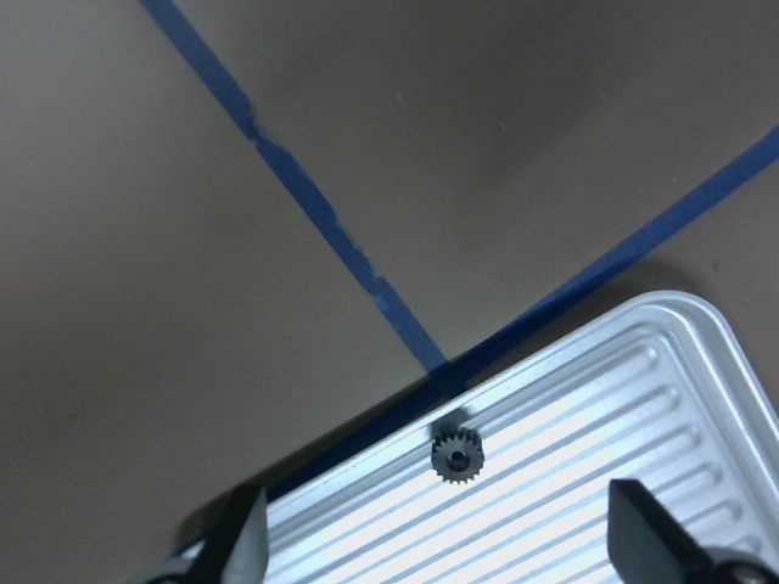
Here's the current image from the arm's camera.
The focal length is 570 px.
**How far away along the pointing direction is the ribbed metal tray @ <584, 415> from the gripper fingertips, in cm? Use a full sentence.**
Measured along the approach axis, the fingertips are short of the ribbed metal tray @ <584, 415> by 8.3cm.

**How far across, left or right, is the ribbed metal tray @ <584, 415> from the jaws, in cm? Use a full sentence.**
The TCP must translate sideways to align with the ribbed metal tray @ <584, 415>, by 7.0cm to the right.

